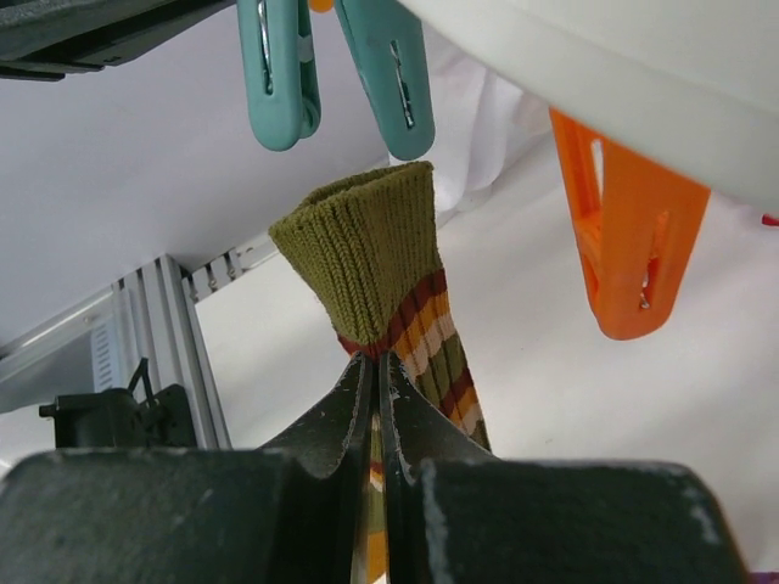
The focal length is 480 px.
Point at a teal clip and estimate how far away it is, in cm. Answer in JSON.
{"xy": [274, 27], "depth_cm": 11.2}
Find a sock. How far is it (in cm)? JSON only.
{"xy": [358, 240], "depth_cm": 13.4}
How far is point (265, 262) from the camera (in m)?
0.599
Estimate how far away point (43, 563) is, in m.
0.029
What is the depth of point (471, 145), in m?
0.429
